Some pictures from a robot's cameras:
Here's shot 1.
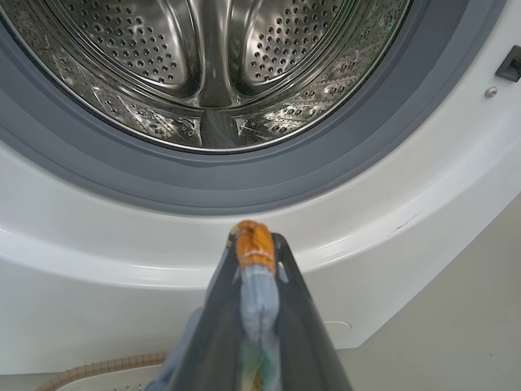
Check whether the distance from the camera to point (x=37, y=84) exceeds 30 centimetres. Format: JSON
{"answer": false}
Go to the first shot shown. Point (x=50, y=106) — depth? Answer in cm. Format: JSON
{"answer_cm": 19.0}
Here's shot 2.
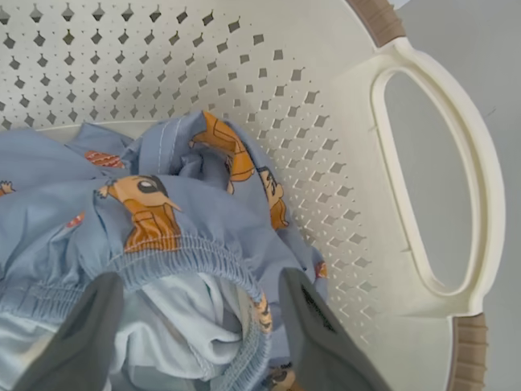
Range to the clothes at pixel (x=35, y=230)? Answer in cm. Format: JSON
{"answer_cm": 15.4}
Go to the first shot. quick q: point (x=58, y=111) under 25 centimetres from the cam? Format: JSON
{"answer": true}
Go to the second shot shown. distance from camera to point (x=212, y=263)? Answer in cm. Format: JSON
{"answer_cm": 14.0}
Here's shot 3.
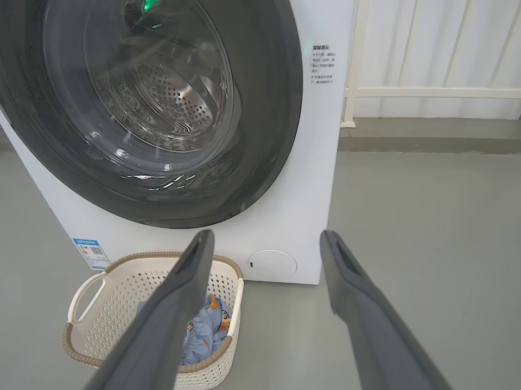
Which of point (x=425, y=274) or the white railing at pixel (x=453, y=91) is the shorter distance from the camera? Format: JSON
{"answer": "point (x=425, y=274)"}
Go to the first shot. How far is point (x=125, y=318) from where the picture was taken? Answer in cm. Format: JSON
{"answer_cm": 30.9}
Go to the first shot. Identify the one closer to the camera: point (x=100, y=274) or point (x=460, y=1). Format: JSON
{"answer": "point (x=460, y=1)"}
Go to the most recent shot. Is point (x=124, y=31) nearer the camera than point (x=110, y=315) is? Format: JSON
{"answer": true}
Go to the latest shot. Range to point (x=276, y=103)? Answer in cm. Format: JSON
{"answer_cm": 32.8}
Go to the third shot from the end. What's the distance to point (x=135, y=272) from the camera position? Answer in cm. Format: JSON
{"answer_cm": 26.9}
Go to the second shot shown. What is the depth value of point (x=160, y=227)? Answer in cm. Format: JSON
{"answer_cm": 14.2}
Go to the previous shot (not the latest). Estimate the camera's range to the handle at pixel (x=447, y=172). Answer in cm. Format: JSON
{"answer_cm": 36.9}
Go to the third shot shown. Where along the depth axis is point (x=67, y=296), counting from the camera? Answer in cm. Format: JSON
{"answer_cm": 61.5}
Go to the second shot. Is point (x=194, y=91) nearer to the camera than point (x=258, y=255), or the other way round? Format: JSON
{"answer": "point (x=258, y=255)"}
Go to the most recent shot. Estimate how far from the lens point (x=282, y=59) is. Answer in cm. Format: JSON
{"answer_cm": 29.7}
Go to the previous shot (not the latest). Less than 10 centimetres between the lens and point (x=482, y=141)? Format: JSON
{"answer": false}
